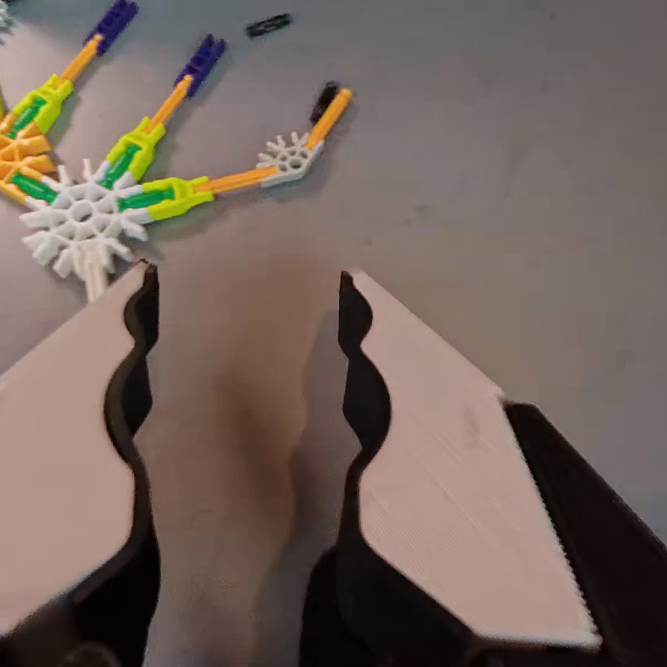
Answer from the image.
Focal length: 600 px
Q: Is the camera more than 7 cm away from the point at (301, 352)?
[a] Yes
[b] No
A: [a]
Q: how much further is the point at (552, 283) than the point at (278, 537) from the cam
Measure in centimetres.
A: 2.7 cm.
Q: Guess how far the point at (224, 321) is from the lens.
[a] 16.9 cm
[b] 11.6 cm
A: [a]
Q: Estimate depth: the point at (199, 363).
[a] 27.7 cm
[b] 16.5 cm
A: [b]
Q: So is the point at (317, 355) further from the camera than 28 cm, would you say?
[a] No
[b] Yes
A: [a]
